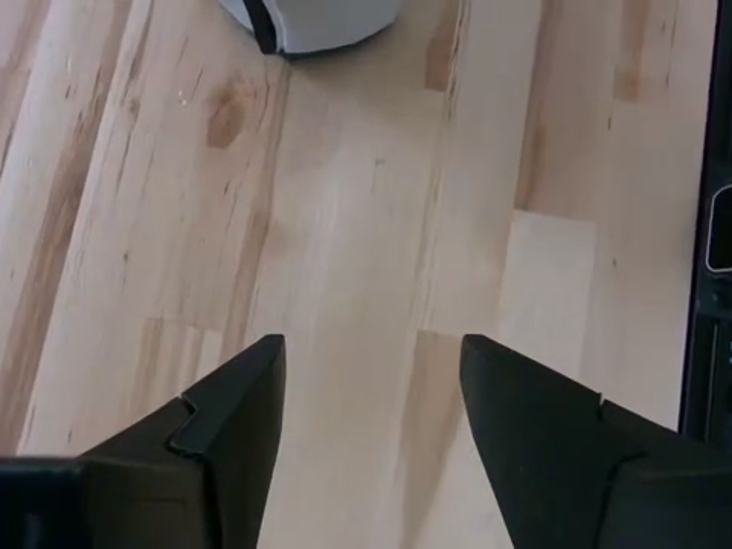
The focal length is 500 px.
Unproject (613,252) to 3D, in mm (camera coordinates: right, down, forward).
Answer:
(127, -11, 263)

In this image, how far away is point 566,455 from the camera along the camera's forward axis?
2.70 inches

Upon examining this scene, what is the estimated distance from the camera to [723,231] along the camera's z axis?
0.811ft

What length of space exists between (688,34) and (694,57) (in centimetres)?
1.4

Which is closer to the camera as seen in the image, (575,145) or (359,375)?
(359,375)

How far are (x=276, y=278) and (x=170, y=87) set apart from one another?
0.390 feet

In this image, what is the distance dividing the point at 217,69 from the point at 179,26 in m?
0.03

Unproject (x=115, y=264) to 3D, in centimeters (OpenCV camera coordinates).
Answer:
(-12.8, -0.5, 24.2)

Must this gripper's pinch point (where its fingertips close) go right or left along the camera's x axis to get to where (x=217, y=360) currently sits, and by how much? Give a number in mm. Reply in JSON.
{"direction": "left", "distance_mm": 76}

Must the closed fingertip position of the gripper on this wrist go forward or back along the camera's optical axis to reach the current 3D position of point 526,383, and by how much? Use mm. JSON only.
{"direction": "back", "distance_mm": 29}

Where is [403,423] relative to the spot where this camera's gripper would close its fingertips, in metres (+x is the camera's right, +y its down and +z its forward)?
(0.016, 0.053, 0.133)

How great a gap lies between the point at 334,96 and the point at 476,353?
20.4 centimetres

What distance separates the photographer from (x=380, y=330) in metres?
0.25

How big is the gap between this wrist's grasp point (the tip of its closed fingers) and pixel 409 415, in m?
0.14

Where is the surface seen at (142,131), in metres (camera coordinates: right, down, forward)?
(-0.119, -0.076, 0.253)

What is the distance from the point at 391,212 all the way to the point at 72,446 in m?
0.20

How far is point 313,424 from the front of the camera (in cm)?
23.9

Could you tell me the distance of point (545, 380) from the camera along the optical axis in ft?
0.27

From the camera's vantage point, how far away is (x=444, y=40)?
10.77 inches

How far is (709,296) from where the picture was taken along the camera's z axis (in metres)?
0.26

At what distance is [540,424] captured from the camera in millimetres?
75

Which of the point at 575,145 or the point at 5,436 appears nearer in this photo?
the point at 5,436

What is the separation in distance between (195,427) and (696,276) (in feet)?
0.91

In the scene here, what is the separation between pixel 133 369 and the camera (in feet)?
0.77
